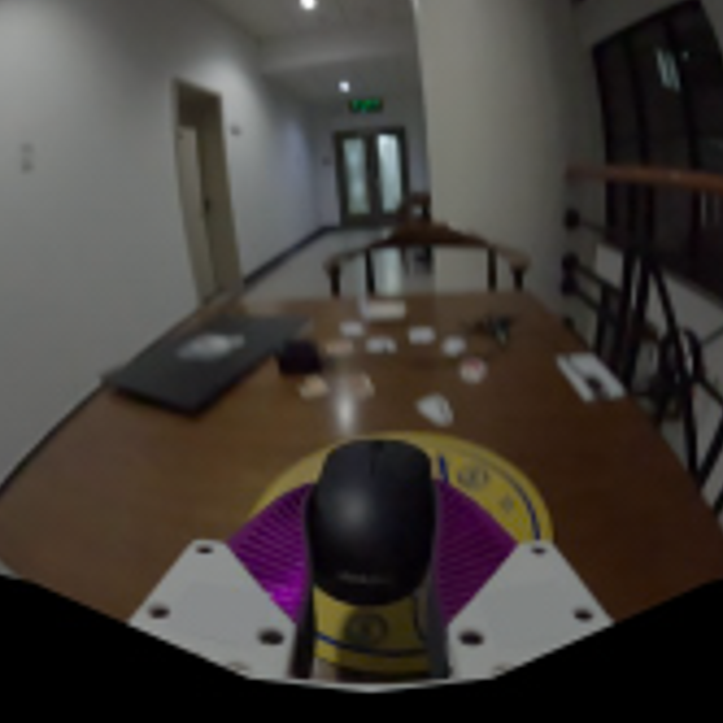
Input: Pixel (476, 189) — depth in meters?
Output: Around 1.47m.
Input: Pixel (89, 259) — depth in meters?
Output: Around 1.72m.
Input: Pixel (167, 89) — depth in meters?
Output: Around 2.06m.
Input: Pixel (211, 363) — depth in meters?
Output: Around 0.52m.
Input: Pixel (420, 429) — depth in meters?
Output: Around 0.36m.
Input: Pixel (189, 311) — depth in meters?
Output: Around 2.93m.
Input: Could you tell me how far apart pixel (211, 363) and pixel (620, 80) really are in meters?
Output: It's about 6.58m.
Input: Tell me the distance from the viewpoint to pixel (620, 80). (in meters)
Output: Close to 3.42m.
